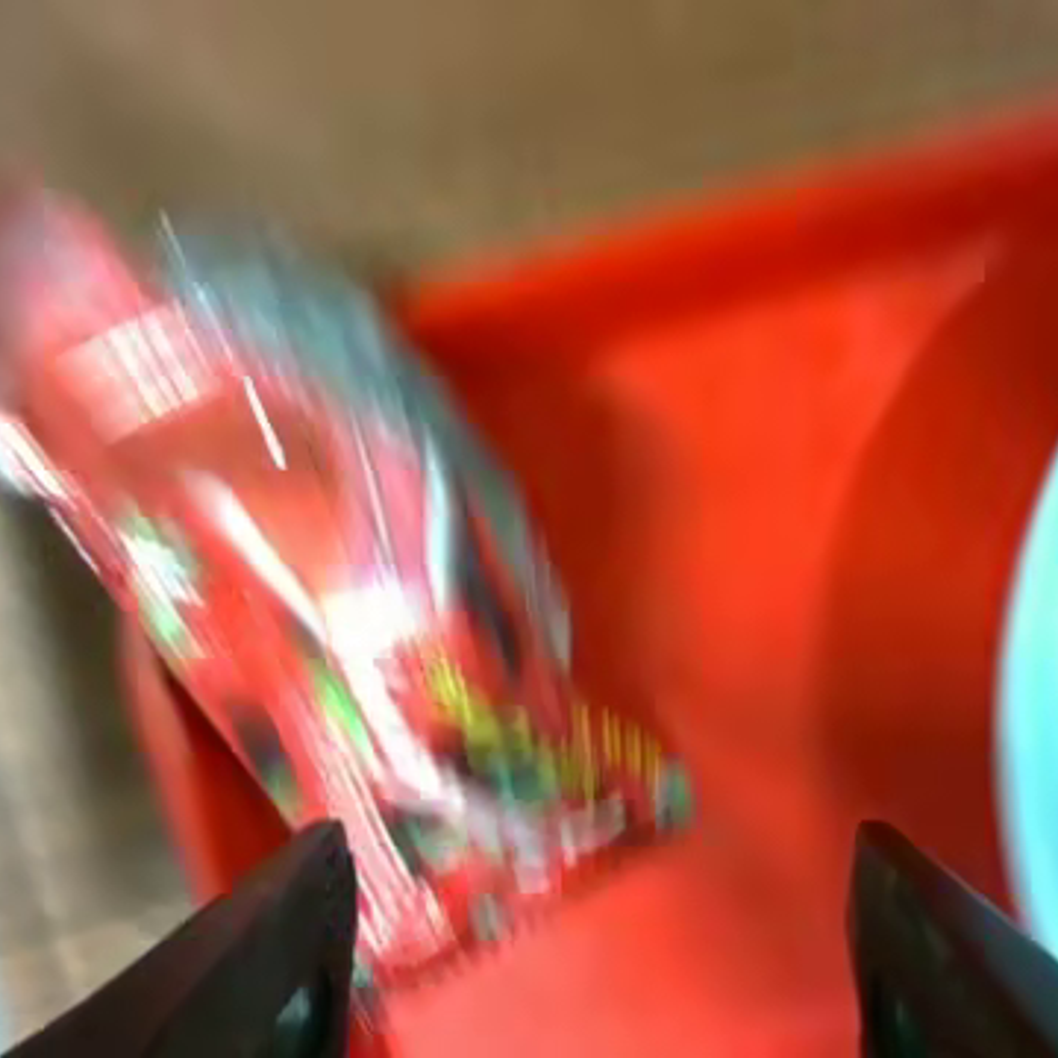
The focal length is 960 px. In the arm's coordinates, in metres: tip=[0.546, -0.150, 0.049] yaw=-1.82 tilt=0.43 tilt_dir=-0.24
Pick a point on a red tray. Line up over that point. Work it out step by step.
Red tray: at (768, 380)
Going straight down, the gripper lands at: (602, 776)
Gap right in the picture ≈ 0.025 m
Gap up in the picture ≈ 0.056 m
Picture right, in the arm's axes = (cos(yaw), sin(yaw)) = (cos(-1.82), sin(-1.82)) = (-0.247, -0.969)
Picture up, in the arm's axes = (-sin(yaw), cos(yaw)) = (0.969, -0.247)
Move = gap right × picture right + gap up × picture up = 0.025 × (-0.247, -0.969) + 0.056 × (0.969, -0.247) = (0.048, -0.038) m
New position = tip + move = (0.546, -0.150) + (0.048, -0.038) = (0.594, -0.188) m
Length of the move = √(0.048² + (-0.038)²) = 0.061 m
Lined up before moving (within 0.02 m)? 0.061 ≥ 0.02, so no
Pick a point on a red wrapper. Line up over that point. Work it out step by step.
Red wrapper: at (201, 398)
Going straight down, the gripper lands at: (602, 776)
Gap right in the picture ≈ -0.047 m
Gap up in the picture ≈ 0.048 m
Picture right, in the arm's axes = (cos(yaw), sin(yaw)) = (cos(-1.82), sin(-1.82)) = (-0.247, -0.969)
Picture up, in the arm's axes = (-sin(yaw), cos(yaw)) = (0.969, -0.247)
Move = gap right × picture right + gap up × picture up = -0.047 × (-0.247, -0.969) + 0.048 × (0.969, -0.247) = (0.058, 0.034) m
New position = tip + move = (0.546, -0.150) + (0.058, 0.034) = (0.604, -0.116) m
Length of the move = √(0.058² + 0.034²) = 0.067 m
Lined up before moving (within 0.02 m)? 0.067 ≥ 0.02, so no
